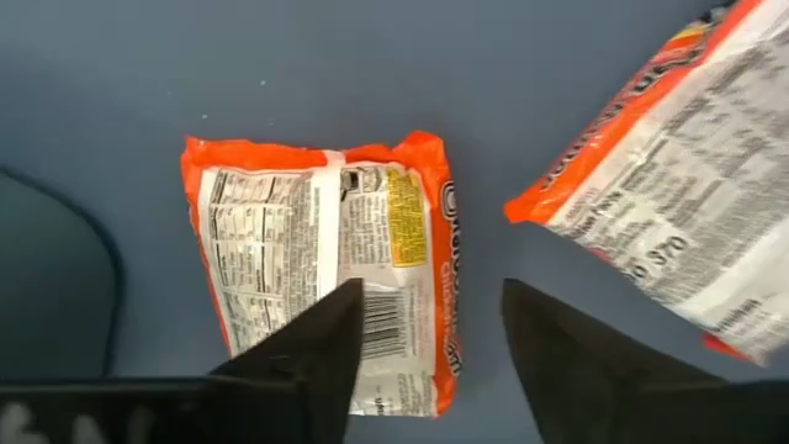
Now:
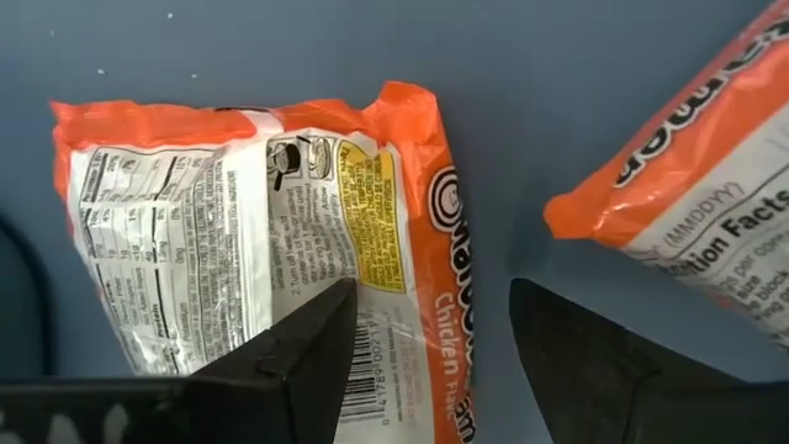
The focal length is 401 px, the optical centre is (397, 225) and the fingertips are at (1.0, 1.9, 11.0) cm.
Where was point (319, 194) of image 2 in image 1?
[373, 200]
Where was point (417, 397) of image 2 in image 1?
[425, 339]
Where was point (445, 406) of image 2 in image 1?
[443, 345]
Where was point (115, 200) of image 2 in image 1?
[236, 202]
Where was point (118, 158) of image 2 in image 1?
[235, 176]
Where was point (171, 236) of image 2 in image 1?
[276, 225]
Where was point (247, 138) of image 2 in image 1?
[323, 167]
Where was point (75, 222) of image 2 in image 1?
[203, 216]
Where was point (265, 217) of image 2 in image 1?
[337, 216]
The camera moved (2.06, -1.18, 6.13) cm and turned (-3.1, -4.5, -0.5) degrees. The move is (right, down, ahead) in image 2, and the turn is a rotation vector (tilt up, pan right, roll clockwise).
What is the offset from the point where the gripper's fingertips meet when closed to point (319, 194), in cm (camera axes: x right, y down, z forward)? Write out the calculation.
Match in image 1: (373, 200)
Lens distortion: small
Without the rotation = (373, 200) rotated by (3.1, 4.5, 0.5) degrees = (405, 178)
Parallax in x = 405 - 319 = 86 px
Pixels from centre = 405 - 397 = 8 px
Depth = (focal length * move right - pixels from centre * move ahead) / parallax = (401 * 2.06 - 8 * 6.13) / 86 = (826.06 - 49.04) / 86 = 777.02 / 86 = 9.0 cm
Right of the camera = (x - centre x) * depth / focal length = (319 - 397) * 9.0 / 401 = -1.8 cm
Down from the camera = (y - centre y) * depth / focal length = (194 - 225) * 9.0 / 401 = -0.7 cm
Offset = (right, down, depth) - fingertips = (-1.8, -0.7, 9.0) - (1.0, 1.9, 11.0) = (-2.8, -2.6, -2.0) cm
If I closed now, would that point be between the fingertips? no
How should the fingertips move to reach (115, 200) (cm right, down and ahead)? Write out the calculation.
Match in image 1: (236, 202)
Lens distortion: small
Without the rotation = (236, 202) rotated by (3.1, 4.5, 0.5) degrees = (271, 180)
Parallax in x = 271 - 115 = 156 px
Pixels from centre = 271 - 397 = -126 px
Depth = (focal length * move right - pixels from centre * move ahead) / parallax = (401 * 2.06 - (-126) * 6.13) / 156 = (826.06 - (-772.38)) / 156 = 1598.44 / 156 = 10.2 cm
Right of the camera: about -7.3 cm
Down from the camera: about -0.7 cm
Offset = (right, down, depth) - fingertips = (-7.3, -0.7, 10.2) - (1.0, 1.9, 11.0) = (-8.3, -2.6, -0.8) cm
If I closed now, would that point be between the fingertips? no
